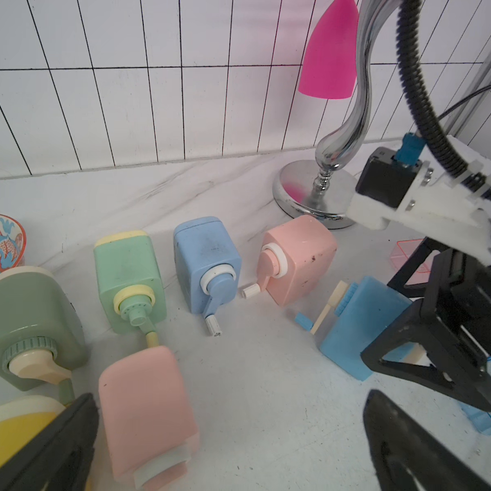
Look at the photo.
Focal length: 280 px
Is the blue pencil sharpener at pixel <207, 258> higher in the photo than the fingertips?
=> Yes.
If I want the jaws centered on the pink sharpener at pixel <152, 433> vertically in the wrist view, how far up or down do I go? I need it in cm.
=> 7.9 cm down relative to the gripper axis.
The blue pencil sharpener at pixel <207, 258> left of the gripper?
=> yes
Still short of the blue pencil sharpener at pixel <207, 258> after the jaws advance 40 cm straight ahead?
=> no
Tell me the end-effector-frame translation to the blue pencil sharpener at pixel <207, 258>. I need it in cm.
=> Move the gripper 1.1 cm to the left, 3.4 cm down and 15.6 cm forward.
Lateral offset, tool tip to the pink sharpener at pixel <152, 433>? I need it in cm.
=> That's 4.0 cm to the left.
